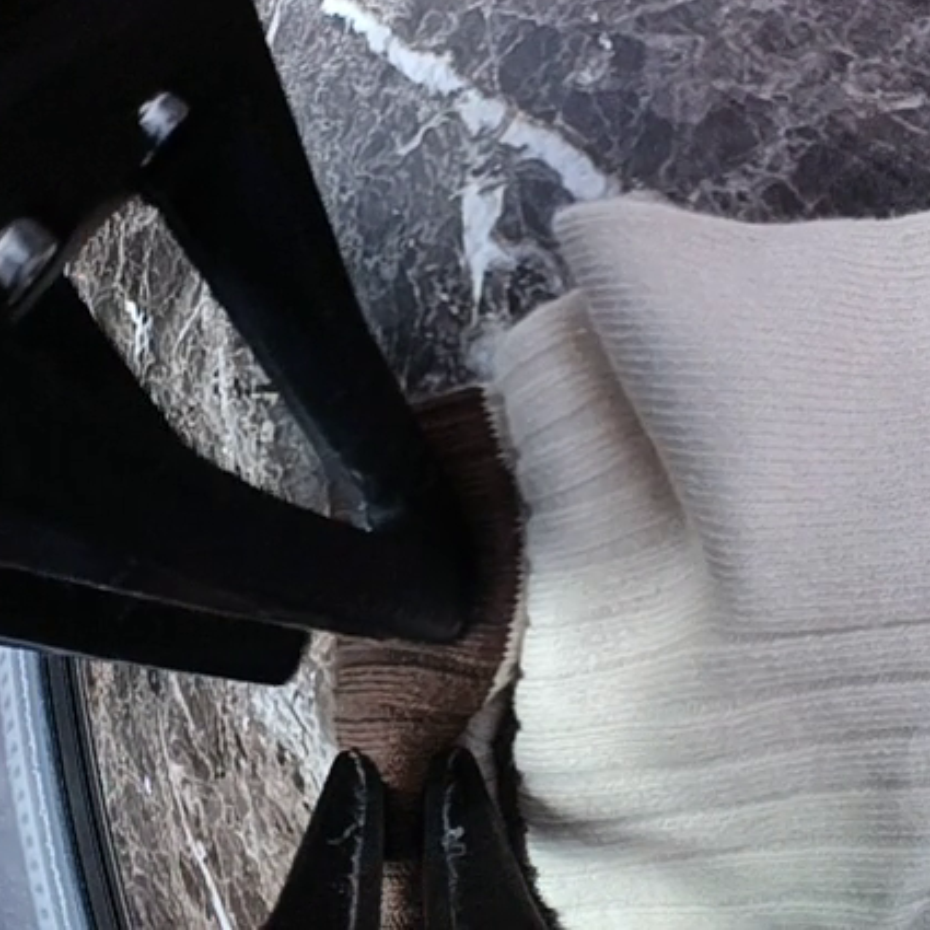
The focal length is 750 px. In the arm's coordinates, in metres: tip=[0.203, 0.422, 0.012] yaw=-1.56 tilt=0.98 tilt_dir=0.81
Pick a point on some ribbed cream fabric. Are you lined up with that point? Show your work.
Ribbed cream fabric: pixel (819, 454)
Spot straight below the gripper: (454, 771)
Gap right in the picture: about 0.053 m
Gap up in the picture: about 0.041 m
Picture right, in the arm's axes = (cos(yaw), sin(yaw)) = (cos(-1.56), sin(-1.56)) = (0.011, -1.000)
Picture up, in the arm's axes = (-sin(yaw), cos(yaw)) = (1.000, 0.011)
Move = gap right * picture right + gap up * picture up = 0.053 * (0.011, -1.000) + 0.041 * (1.000, 0.011) = (0.042, -0.053) m
Target = tip + move = (0.203, 0.422) + (0.042, -0.053) = (0.245, 0.369) m
Distance to move = sqrt(0.042^2 + (-0.053)^2) = 0.068 m
Lined up (within 0.02 m)? 0.068 >= 0.02, so no
